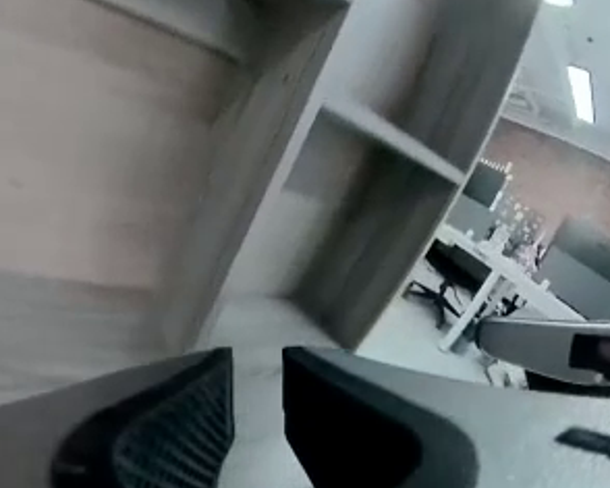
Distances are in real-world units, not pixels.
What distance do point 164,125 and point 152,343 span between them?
0.21 m

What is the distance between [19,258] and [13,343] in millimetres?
96

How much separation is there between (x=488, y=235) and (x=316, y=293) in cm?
195.0

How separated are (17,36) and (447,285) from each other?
2.62 metres

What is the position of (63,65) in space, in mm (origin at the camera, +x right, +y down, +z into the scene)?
(-186, -136, 173)

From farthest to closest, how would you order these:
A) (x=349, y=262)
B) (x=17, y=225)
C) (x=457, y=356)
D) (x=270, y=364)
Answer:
(x=457, y=356) → (x=349, y=262) → (x=270, y=364) → (x=17, y=225)

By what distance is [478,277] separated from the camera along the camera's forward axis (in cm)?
215.1

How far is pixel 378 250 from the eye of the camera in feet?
1.44

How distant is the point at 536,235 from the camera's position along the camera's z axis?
6.215 feet

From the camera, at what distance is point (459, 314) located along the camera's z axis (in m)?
2.32

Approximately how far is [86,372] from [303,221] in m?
0.30

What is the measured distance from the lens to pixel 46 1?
0.448 feet

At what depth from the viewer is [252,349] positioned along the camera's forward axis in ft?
1.16

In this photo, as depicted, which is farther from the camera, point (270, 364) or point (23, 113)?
point (270, 364)

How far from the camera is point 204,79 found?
24.2 cm

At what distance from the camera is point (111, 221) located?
27.2cm

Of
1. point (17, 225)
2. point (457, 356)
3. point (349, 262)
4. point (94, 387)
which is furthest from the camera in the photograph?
point (457, 356)

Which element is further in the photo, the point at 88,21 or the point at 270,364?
the point at 270,364

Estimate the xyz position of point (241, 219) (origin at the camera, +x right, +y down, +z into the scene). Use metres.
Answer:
(-0.048, -0.019, 0.234)

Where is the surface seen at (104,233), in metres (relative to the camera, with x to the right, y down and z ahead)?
(-0.201, -0.006, 0.276)

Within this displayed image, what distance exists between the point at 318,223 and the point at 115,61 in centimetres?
31.9

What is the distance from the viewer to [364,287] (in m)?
0.45

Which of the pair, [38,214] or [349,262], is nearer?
[38,214]
